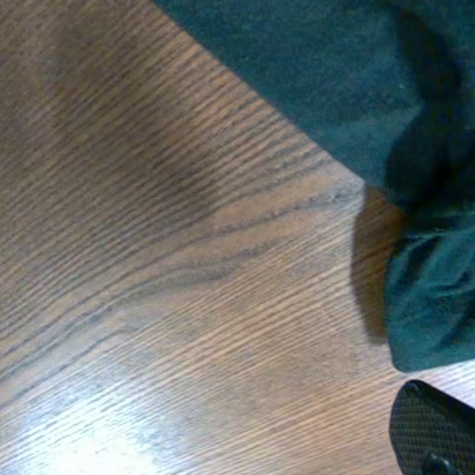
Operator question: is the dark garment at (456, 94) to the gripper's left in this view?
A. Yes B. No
B. No

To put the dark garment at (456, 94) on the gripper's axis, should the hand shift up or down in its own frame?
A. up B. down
A. up

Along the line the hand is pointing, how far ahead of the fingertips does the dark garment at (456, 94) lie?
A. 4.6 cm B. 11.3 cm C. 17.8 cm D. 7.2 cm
A. 4.6 cm

